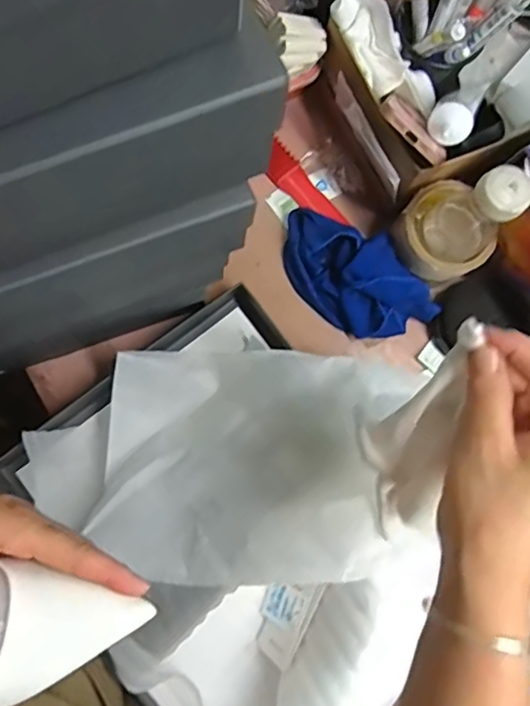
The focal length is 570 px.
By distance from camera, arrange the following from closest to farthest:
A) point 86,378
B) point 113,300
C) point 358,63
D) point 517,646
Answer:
point 517,646 < point 113,300 < point 358,63 < point 86,378

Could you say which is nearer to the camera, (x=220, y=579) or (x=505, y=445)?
(x=505, y=445)

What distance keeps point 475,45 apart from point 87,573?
54.4cm

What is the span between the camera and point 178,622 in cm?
47.1

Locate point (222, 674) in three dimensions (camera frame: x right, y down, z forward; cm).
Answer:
(-4.0, 29.1, 55.3)

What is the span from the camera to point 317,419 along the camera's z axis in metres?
0.520

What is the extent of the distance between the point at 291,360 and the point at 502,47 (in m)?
0.406

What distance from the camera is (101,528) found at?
1.650ft

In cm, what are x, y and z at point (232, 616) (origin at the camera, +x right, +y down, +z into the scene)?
(-3.1, 24.8, 57.0)

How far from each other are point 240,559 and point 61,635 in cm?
17.3

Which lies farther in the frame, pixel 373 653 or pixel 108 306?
pixel 373 653

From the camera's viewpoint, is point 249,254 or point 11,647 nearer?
point 11,647

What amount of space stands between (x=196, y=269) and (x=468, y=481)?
23.4 cm

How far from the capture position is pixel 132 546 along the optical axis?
19.42 inches

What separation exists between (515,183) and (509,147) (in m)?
0.104

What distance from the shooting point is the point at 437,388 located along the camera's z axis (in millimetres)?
338

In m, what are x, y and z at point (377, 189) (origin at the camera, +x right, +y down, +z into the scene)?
(0.123, -0.179, 0.613)

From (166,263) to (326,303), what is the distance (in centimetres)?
26.0

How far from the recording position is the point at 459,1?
1.691 feet

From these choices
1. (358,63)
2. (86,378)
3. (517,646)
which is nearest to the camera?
(517,646)

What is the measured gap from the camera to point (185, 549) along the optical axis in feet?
1.599

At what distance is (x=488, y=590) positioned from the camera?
28.5cm

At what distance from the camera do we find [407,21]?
554mm
